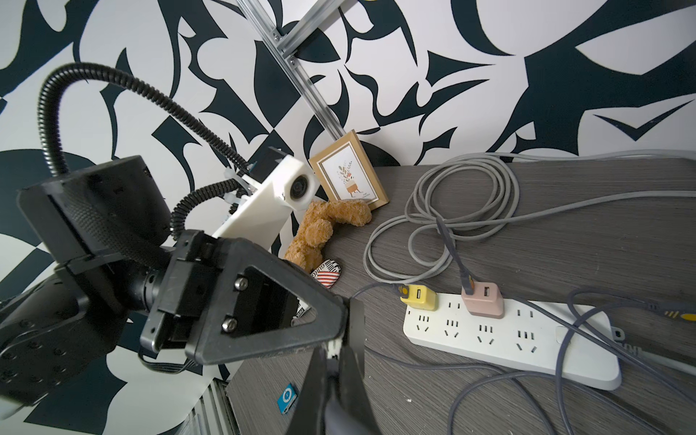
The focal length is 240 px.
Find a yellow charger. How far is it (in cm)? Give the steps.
Location: (419, 296)
Endpoints: (403, 295), (436, 298)
Apparent size = √((436 - 403)² + (298 - 295)²) = 33 px
True size ≈ 4.9 cm
Distance from the camera = focal length · true size / apparent size = 240 · 4.9 / 33 = 35.6 cm
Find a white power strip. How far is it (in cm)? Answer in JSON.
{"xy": [518, 340], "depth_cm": 29.4}
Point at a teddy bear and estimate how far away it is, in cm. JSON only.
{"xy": [322, 215], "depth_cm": 62.8}
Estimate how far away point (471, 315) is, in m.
0.34
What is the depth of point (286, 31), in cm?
59.0
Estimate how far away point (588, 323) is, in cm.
26.7
